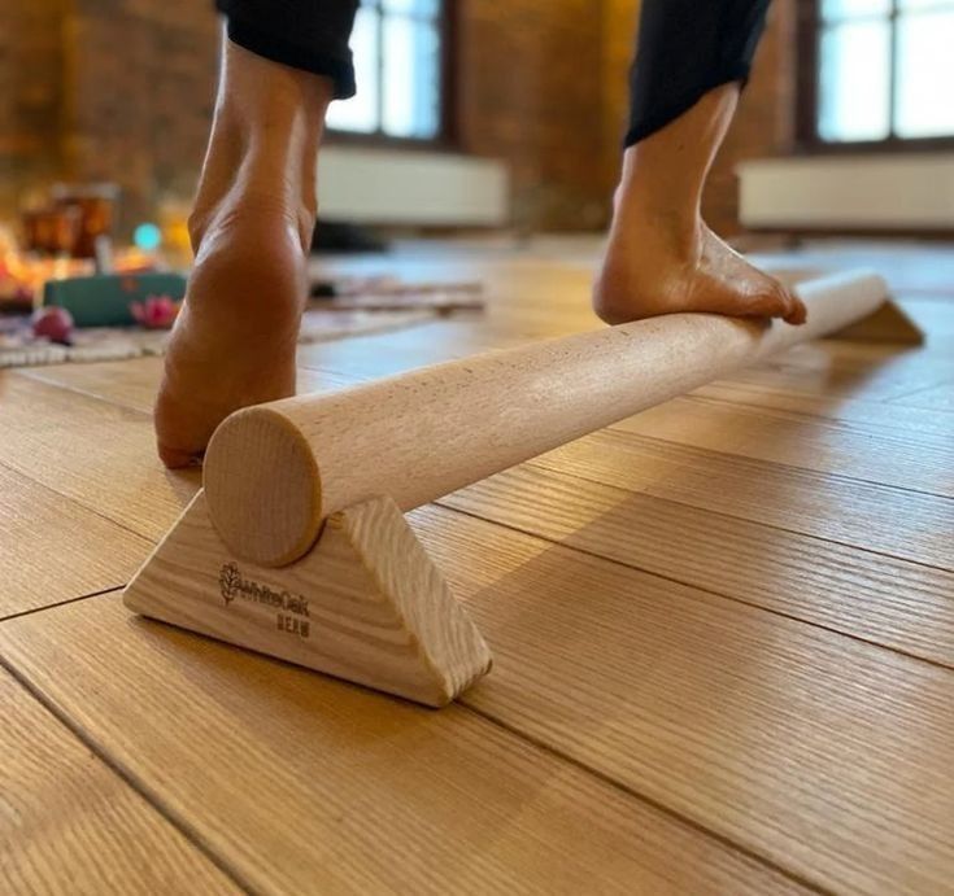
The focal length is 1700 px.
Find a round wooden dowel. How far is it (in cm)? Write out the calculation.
Location: (475, 414)
Endpoints: (210, 502), (885, 289)
Apparent size = sqrt((885 - 210)^2 + (502 - 289)^2) = 708 px
Real size: about 72.0 cm
Depth = focal length * real size / apparent size = 1700 * 72.0 / 708 = 172.9 cm
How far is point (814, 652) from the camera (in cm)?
166.2
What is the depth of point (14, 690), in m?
1.59
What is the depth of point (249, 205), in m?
2.14
